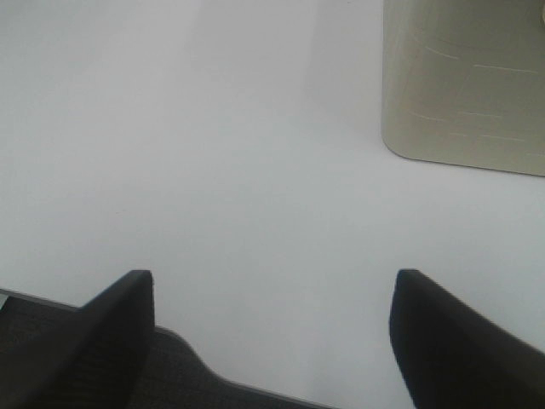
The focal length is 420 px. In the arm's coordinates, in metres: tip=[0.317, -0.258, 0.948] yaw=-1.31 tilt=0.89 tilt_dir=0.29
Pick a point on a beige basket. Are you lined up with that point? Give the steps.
Beige basket: pixel (464, 81)
Going straight down, the gripper lands at: (277, 385)
Gap right in the image ~ 0.146 m
Gap up in the image ~ 0.201 m
Image right, in the arm's axes = (cos(yaw), sin(yaw)) = (cos(-1.31), sin(-1.31)) = (0.258, -0.966)
Image up, in the arm's axes = (-sin(yaw), cos(yaw)) = (0.966, 0.258)
Move = gap right * image right + gap up * image up = 0.146 * (0.258, -0.966) + 0.201 * (0.966, 0.258) = (0.232, -0.089) m
Target = tip + move = (0.317, -0.258) + (0.232, -0.089) = (0.549, -0.347) m
Length of the move = sqrt(0.232**2 + (-0.089)**2) = 0.248 m
Lined up (within 0.02 m)? 0.248 >= 0.02, so no
